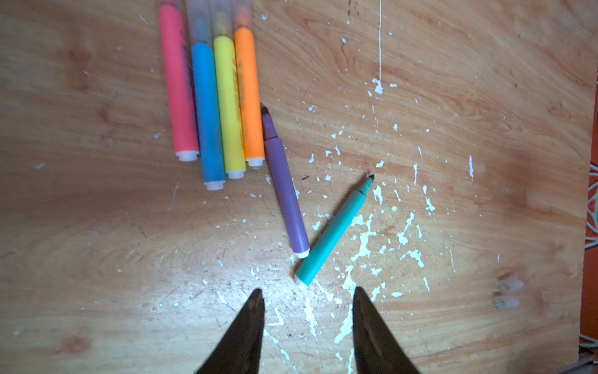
What lateral offset do the fingertips have to make up to be aligned with the pink pen at pixel (177,69)?
1. 9 centimetres to the left
2. 9 centimetres to the right
1
Is the green pen at pixel (306,273) at a distance of less than 20 centimetres from the tips of the gripper fingers?
1. No
2. Yes
2
How far must I push the gripper forward so the fingertips line up with the purple marker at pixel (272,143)?
1. 34 centimetres
2. 19 centimetres
3. 6 centimetres
4. 10 centimetres
4
Distance the end effector must still advance to draw level with the blue pen at pixel (196,35)?
1. 7 centimetres
2. 12 centimetres
2
Which way should the end effector shift to line up with the purple marker, left or right?
1. left
2. right
1
How far does the arm still need to advance before the fingertips are even with the pink pen at pixel (177,69)?
1. 21 centimetres
2. 10 centimetres
2
According to the camera on the gripper, do we move up or down to point at the blue pen at pixel (196,35)?
1. down
2. up
2
